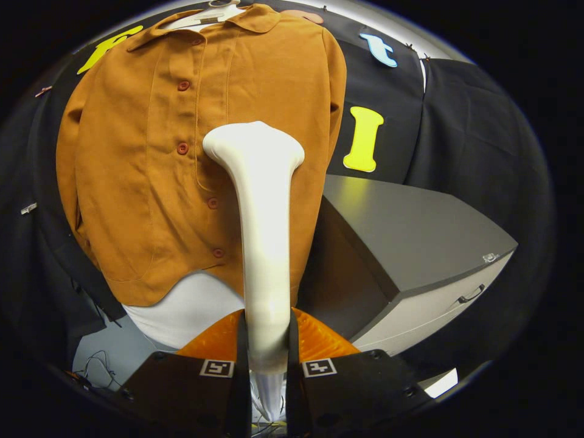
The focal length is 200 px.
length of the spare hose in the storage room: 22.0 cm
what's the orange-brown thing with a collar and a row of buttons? a button-front shirt
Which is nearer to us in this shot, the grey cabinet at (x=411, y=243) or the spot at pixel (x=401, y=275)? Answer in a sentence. Of the two, the grey cabinet at (x=411, y=243) and the spot at pixel (x=401, y=275), the one nearest the camera is the spot at pixel (x=401, y=275).
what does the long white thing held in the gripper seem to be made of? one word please plastic
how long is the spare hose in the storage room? the spare hose is 22.0 cm long.
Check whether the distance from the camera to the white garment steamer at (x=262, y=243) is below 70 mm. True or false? False.
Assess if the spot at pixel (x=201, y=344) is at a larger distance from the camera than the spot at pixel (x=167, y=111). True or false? False.
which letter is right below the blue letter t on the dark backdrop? a yellow letter i
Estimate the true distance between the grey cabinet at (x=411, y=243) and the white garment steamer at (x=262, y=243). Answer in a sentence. A string stretched from the grey cabinet at (x=411, y=243) to the white garment steamer at (x=262, y=243) would measure 154 mm.
